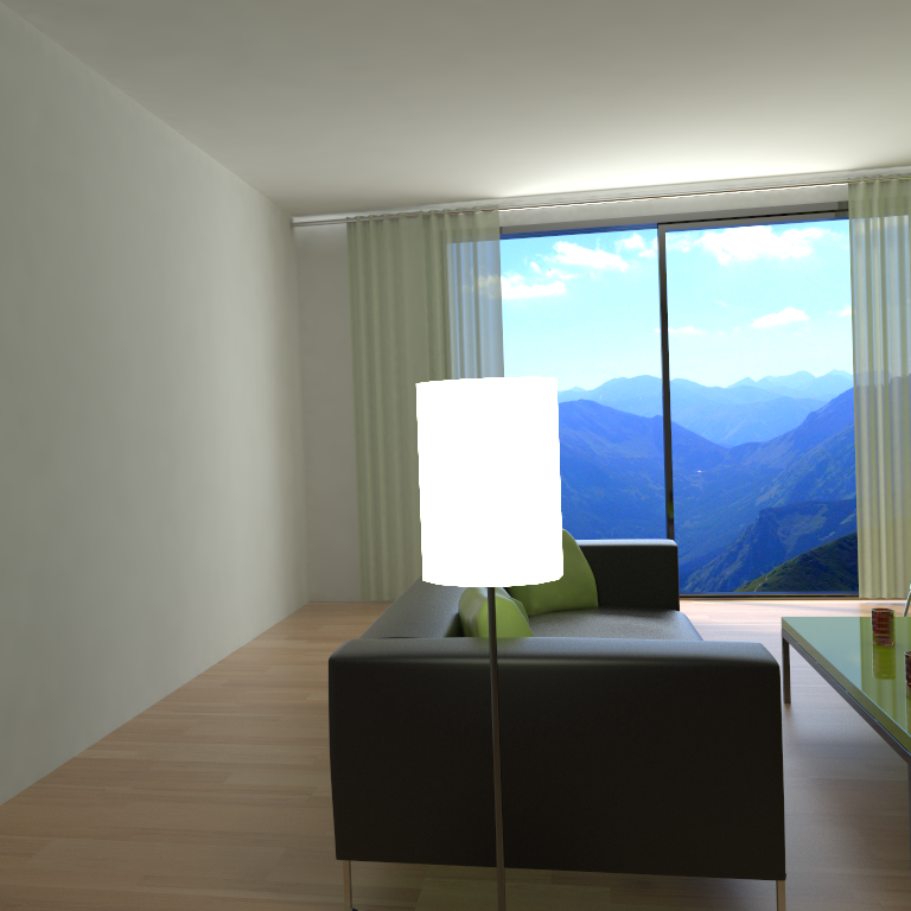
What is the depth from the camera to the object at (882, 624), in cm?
368.3
